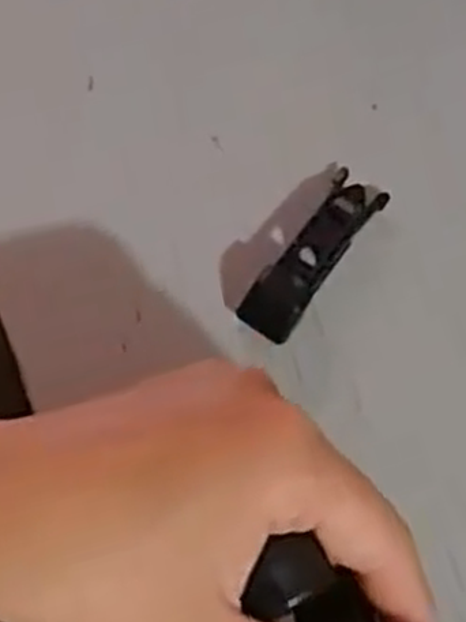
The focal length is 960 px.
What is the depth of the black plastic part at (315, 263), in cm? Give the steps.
Edges: (364, 184), (255, 332)
Physical size ≈ 6.1 cm
Apparent size = √((364 − 255)² + (332 − 184)²) = 184 px
Distance from the camera = focal length × physical size ÷ apparent size = 960 × 6.1 ÷ 184 = 31.8 cm
